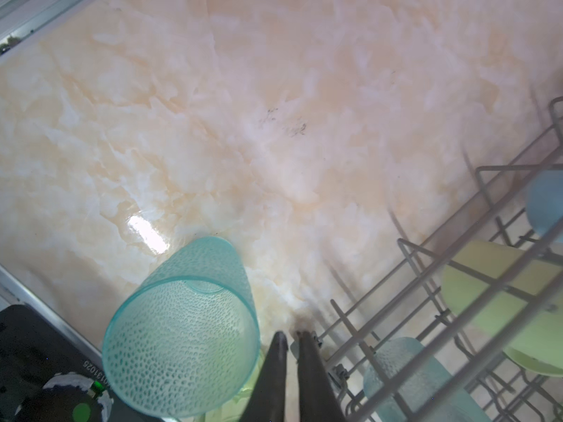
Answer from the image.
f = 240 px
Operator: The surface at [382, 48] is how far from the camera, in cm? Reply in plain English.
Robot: The surface at [382, 48] lies at roughly 23.4 centimetres from the camera.
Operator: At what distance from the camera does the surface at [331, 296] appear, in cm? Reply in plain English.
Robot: The surface at [331, 296] appears at a camera distance of 26.8 centimetres.
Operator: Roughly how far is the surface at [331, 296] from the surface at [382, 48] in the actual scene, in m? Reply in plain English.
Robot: Measured point to point, the surface at [331, 296] and the surface at [382, 48] are 0.252 metres apart.
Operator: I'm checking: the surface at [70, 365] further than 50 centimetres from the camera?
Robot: no
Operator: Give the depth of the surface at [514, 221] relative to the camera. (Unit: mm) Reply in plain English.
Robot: The distance from the camera to the surface at [514, 221] is 297 millimetres.
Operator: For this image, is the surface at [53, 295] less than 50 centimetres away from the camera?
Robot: yes
